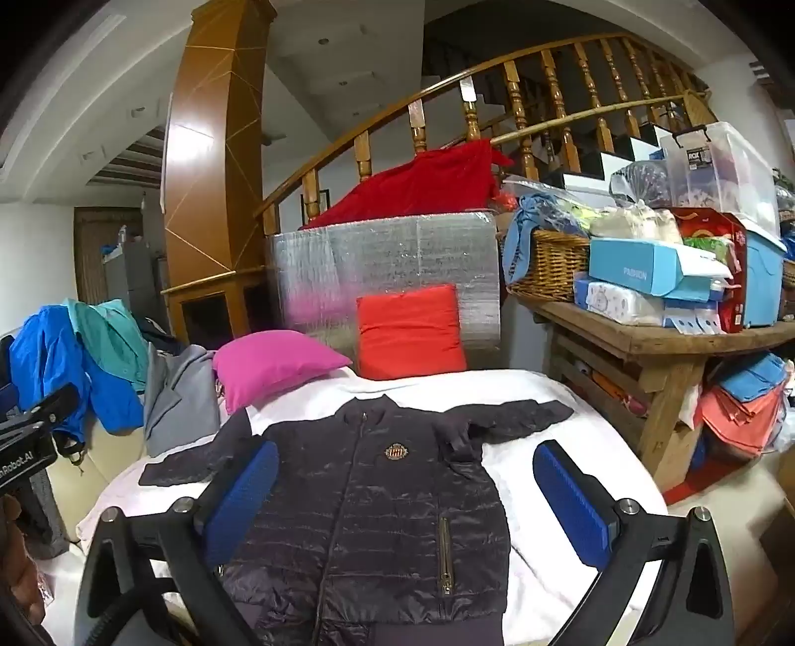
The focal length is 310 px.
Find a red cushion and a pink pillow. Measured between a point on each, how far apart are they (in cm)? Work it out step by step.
Red cushion: at (410, 335), depth ≈ 115.8 cm
Pink pillow: at (261, 364), depth ≈ 80.3 cm
Gap in the image plane ≈ 44.2 cm
Depth gap = 115.8 − 80.3 = 35.5 cm
Total distance = √(gap in the image plane² + depth gap²) = √(44.2² + 35.5²) = 56.7 cm
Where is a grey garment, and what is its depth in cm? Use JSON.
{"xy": [180, 402], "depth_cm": 76.0}
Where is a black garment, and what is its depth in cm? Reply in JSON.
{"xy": [382, 487], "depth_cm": 50.2}
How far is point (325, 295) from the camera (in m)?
1.286
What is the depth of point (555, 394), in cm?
80.5
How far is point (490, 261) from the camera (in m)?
1.182
